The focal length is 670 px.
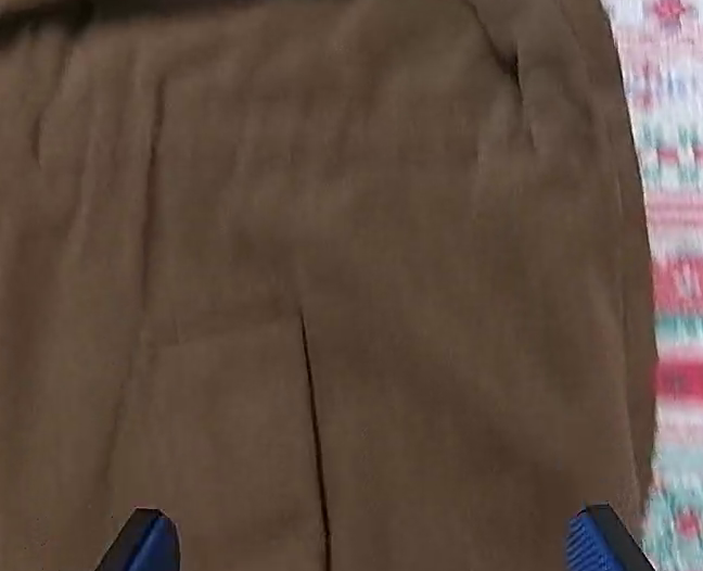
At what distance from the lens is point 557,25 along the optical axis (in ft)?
0.574

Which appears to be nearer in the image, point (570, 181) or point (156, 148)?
point (570, 181)

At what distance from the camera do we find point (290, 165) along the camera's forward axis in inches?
7.83

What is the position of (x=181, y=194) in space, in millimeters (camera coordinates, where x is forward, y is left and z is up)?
(208, 54, 29)

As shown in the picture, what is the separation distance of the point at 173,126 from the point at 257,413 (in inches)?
4.18

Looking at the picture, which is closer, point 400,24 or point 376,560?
point 376,560

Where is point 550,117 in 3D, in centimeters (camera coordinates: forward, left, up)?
(17.0, -5.3, 4.5)

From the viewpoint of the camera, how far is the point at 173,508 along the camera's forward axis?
17.0cm

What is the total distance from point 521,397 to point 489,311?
2.3cm

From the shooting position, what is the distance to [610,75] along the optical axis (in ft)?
0.552

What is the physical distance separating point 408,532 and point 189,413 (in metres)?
0.069

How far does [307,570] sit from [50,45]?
0.236 metres

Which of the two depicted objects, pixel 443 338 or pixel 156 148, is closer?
pixel 443 338

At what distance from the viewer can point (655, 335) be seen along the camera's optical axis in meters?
0.161

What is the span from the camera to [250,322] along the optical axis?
7.26 inches

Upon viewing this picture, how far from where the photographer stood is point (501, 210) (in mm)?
168

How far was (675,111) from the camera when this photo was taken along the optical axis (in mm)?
178

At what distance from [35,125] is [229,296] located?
12.8 centimetres

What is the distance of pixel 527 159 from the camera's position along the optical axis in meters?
0.171

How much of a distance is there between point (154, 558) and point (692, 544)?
12.5 centimetres

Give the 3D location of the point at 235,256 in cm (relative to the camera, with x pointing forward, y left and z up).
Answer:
(19.3, 3.4, 0.9)
